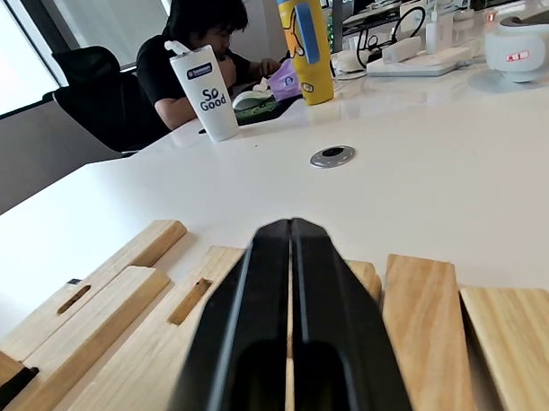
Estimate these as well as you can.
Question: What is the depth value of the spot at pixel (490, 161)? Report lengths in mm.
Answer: 241

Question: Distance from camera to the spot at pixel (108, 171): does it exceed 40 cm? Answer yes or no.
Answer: yes

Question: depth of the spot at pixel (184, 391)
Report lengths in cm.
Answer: 5

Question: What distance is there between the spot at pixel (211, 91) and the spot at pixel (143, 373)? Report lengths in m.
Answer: 0.52

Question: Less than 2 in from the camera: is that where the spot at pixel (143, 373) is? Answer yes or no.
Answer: no

